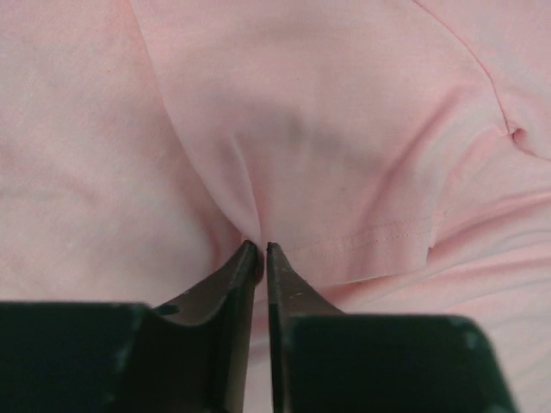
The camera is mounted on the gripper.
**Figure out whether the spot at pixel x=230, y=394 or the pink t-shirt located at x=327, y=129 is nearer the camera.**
The spot at pixel x=230, y=394.

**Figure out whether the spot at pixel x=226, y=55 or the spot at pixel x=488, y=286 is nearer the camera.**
The spot at pixel x=226, y=55.

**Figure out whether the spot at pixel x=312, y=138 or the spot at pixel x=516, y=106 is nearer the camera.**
The spot at pixel x=312, y=138.

